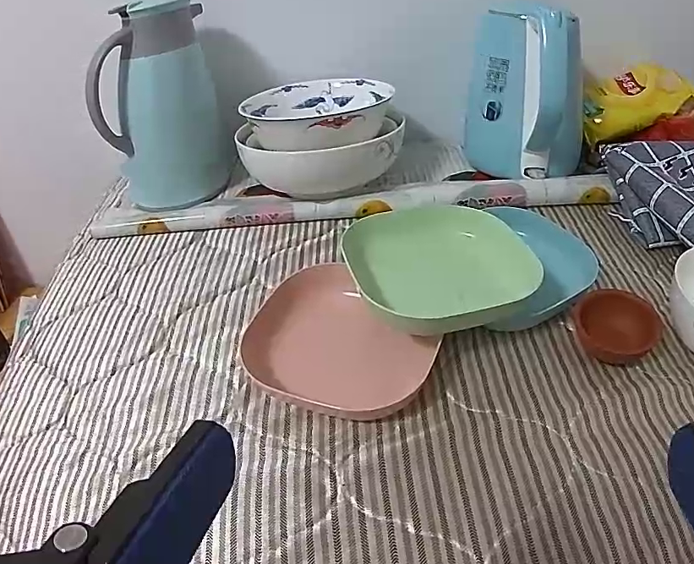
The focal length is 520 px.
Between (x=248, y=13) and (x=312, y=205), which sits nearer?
(x=312, y=205)

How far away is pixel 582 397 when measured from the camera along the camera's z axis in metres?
0.335

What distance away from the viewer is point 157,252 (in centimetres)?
53.3

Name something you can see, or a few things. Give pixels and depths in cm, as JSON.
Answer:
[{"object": "grey-and-white striped quilted cloth", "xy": [428, 536], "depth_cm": 27.4}, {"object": "light blue thermos jug", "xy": [171, 105], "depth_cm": 53.1}, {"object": "light blue electric kettle", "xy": [527, 94], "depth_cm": 50.7}]

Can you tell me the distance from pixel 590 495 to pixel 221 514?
23.0 cm

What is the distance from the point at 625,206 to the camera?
497 millimetres

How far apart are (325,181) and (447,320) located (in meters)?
0.247

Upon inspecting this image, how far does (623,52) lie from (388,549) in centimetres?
70.0

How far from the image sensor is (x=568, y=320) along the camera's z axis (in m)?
0.398

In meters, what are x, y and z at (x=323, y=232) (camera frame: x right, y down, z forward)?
(-0.025, -0.051, 0.532)

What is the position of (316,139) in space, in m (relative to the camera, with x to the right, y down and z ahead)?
(-0.034, -0.143, 0.517)

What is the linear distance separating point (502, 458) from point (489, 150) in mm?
381

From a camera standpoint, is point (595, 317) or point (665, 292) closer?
point (595, 317)

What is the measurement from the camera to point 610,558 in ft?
0.789

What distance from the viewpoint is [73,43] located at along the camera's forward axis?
1.962ft

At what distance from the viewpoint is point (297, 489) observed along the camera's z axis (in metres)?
0.307

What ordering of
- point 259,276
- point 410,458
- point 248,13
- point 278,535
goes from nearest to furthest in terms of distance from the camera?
1. point 278,535
2. point 410,458
3. point 259,276
4. point 248,13

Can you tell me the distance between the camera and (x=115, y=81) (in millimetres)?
603
